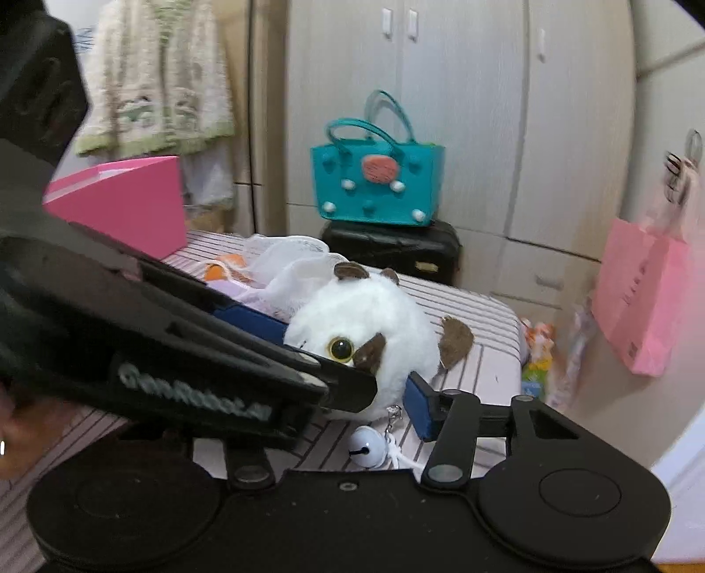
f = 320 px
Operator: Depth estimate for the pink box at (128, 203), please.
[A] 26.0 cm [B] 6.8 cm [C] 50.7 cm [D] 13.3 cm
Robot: [A] 26.0 cm
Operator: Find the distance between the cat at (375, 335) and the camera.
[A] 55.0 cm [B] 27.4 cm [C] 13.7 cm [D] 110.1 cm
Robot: [C] 13.7 cm
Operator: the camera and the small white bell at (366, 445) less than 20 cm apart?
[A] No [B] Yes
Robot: [B] Yes
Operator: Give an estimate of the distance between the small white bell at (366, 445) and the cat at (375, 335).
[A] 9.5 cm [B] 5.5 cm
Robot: [B] 5.5 cm
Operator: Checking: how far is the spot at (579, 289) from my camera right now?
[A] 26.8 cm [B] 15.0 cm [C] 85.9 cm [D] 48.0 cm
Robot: [C] 85.9 cm
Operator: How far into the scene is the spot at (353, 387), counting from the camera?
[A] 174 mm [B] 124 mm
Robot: [B] 124 mm
